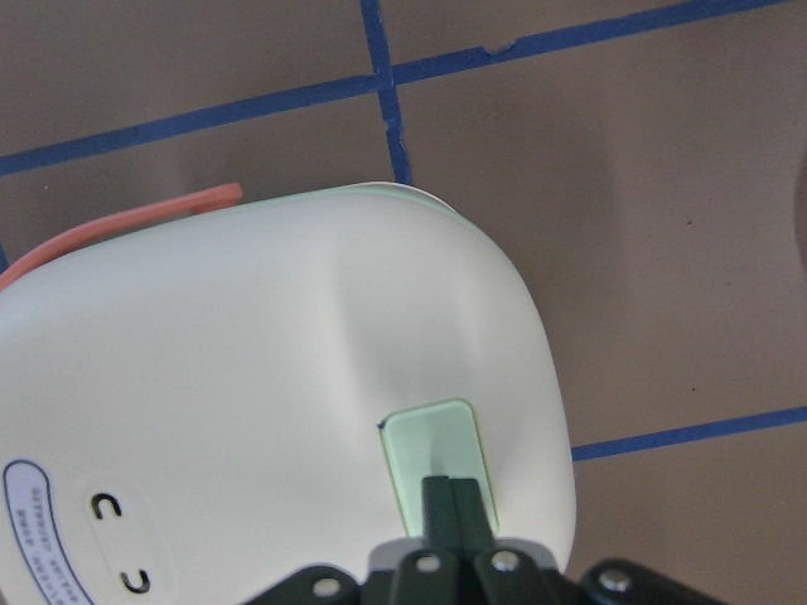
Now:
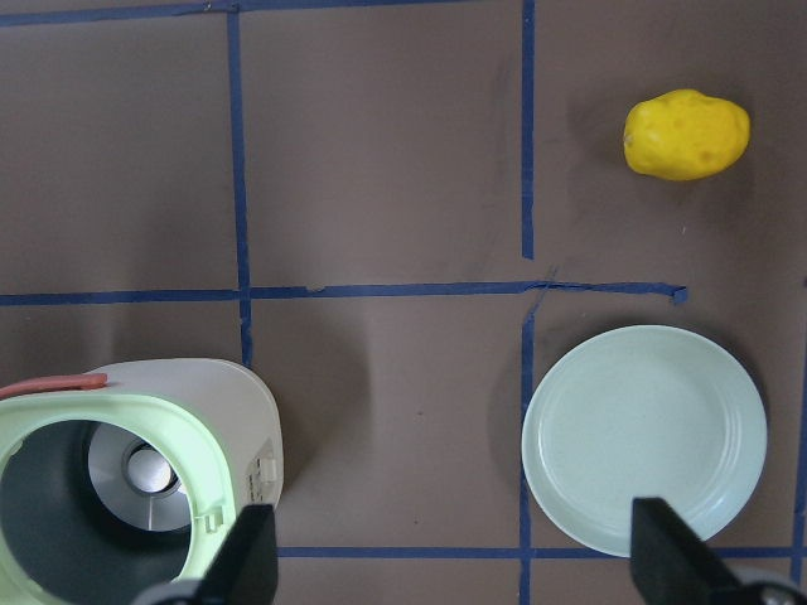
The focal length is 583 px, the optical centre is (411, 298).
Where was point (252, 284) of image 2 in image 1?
[395, 59]
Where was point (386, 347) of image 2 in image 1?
[625, 124]
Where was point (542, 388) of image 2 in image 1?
out of view
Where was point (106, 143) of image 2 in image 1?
out of view
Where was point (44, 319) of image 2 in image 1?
[71, 184]
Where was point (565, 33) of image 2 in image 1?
out of view
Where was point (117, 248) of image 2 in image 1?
[163, 41]
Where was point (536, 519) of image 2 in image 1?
out of view
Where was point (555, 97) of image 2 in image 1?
out of view
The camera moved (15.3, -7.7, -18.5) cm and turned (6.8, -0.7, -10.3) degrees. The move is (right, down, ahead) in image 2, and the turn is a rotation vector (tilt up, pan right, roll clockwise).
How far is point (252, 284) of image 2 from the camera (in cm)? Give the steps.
Same point in image 1: (395, 59)
Lens distortion: small
Without the rotation = (395, 59) rotated by (-6.8, 0.7, 10.3) degrees = (438, 138)
Parallax in x = 438 - 252 = 186 px
Pixels from centre = 438 - 411 = 27 px
Depth = (focal length * move right - pixels from centre * move ahead) / parallax = (583 * 15.3 - 27 * (-18.5)) / 186 = (8919.9 - (-499.5)) / 186 = 9419.4 / 186 = 50.6 cm
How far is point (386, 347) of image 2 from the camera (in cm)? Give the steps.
Same point in image 1: (625, 124)
Lens distortion: small
Without the rotation = (625, 124) rotated by (-6.8, 0.7, 10.3) degrees = (649, 237)
Parallax in x = 649 - 386 = 263 px
Pixels from centre = 649 - 411 = 238 px
Depth = (focal length * move right - pixels from centre * move ahead) / parallax = (583 * 15.3 - 238 * (-18.5)) / 263 = (8919.9 - (-4403)) / 263 = 13322.9 / 263 = 50.7 cm
